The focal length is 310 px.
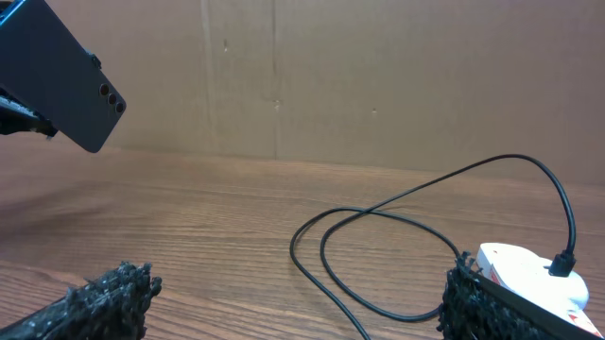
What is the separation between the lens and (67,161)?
2.138 ft

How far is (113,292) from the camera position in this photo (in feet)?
0.252

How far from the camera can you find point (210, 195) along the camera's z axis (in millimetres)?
521

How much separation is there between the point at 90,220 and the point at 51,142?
47.0 cm

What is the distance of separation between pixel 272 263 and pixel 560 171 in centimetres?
55.8

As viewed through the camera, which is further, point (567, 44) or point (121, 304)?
point (567, 44)

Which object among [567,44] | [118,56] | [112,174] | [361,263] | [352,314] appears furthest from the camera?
[118,56]

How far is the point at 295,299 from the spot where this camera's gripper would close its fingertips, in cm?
24.8

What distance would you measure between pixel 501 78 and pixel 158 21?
2.106ft

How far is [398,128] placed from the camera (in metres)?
0.589

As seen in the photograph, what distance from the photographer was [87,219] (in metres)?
0.455

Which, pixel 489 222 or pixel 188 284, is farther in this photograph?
pixel 489 222

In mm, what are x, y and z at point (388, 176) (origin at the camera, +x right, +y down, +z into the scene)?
(169, 15, 588)

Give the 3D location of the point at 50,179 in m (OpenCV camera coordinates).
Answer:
(-0.473, 0.022, 0.577)

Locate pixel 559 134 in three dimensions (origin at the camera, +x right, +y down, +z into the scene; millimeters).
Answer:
(457, -60, 535)

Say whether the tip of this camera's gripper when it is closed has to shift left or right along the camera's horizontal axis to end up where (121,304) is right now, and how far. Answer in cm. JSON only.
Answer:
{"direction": "left", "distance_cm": 4.7}

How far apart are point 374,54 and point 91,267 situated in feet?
1.752

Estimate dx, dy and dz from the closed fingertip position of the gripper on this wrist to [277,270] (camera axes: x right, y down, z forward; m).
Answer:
(-0.026, 0.085, 0.265)

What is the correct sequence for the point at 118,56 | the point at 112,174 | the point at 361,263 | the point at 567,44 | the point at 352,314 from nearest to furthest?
the point at 352,314 → the point at 361,263 → the point at 567,44 → the point at 112,174 → the point at 118,56

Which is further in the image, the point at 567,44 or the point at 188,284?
the point at 567,44

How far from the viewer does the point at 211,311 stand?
30.9 centimetres

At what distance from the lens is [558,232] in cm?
42.2

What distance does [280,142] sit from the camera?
2.126ft

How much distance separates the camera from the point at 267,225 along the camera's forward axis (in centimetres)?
44.3

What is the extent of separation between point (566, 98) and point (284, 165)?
19.99 inches

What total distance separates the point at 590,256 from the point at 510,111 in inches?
10.29

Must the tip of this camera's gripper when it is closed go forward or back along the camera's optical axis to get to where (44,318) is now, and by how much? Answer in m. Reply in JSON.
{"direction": "back", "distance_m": 0.035}
